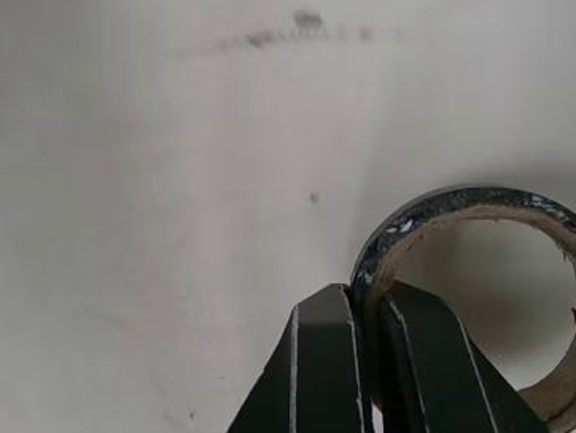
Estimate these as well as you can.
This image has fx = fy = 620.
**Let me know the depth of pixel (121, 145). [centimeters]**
10.3 cm

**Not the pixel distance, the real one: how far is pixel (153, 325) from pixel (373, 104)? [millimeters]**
54 mm

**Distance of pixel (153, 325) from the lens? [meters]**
0.110 m

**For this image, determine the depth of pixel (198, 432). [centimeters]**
11.5 cm

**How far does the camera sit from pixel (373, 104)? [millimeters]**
102 mm

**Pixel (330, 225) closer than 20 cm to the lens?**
Yes

